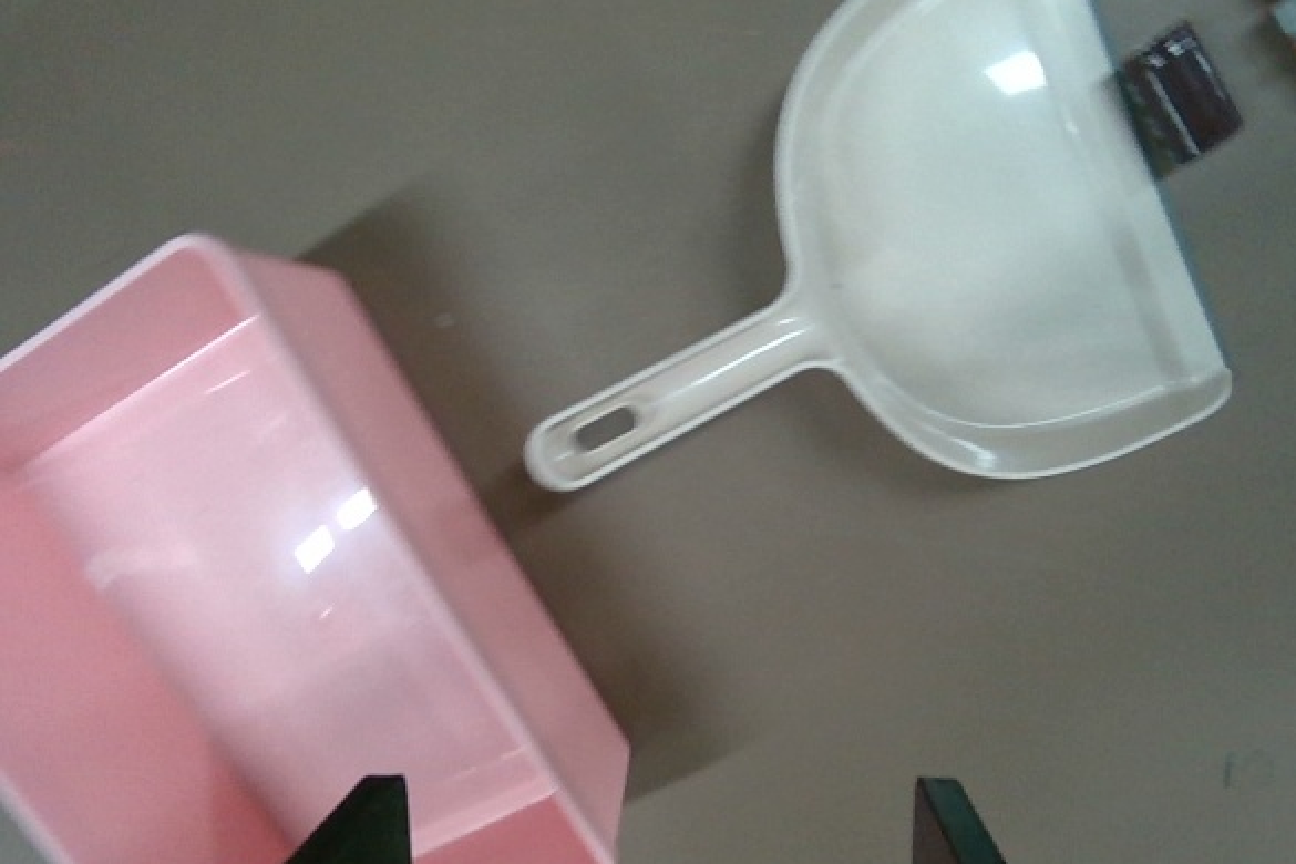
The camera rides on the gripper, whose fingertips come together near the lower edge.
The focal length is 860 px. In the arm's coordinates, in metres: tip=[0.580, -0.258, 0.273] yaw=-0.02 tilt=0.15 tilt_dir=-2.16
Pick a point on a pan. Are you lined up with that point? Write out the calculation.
Pan: at (991, 284)
Going straight down, the gripper lands at: (739, 510)
Offset right in the image ≈ 0.118 m
Offset up in the image ≈ 0.108 m
Image right, in the arm's axes = (cos(yaw), sin(yaw)) = (cos(-0.02), sin(-0.02)) = (1.000, -0.020)
Image up, in the arm's axes = (-sin(yaw), cos(yaw)) = (0.020, 1.000)
Move = offset right · image right + offset up · image up = 0.118 · (1.000, -0.020) + 0.108 · (0.020, 1.000) = (0.120, 0.106) m
New position = tip + move = (0.580, -0.258) + (0.120, 0.106) = (0.700, -0.152) m
Length of the move = √(0.120² + 0.106²) = 0.160 m
Lined up (within 0.02 m)? 0.160 ≥ 0.02, so no
